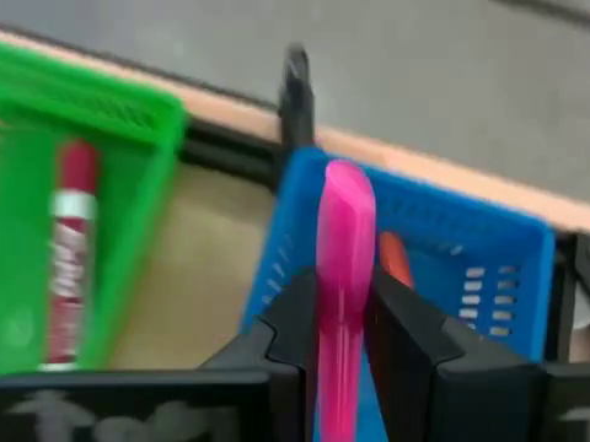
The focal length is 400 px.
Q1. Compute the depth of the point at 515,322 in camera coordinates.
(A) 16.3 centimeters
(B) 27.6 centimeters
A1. A

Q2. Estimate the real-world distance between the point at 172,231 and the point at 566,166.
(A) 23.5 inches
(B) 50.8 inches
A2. B

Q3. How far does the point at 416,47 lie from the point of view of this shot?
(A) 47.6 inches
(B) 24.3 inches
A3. A

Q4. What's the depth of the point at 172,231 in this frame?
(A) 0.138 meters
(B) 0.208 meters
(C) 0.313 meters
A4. B

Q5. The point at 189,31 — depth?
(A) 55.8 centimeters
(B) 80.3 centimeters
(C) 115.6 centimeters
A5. C

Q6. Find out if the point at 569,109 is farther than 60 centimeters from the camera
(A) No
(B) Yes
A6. B

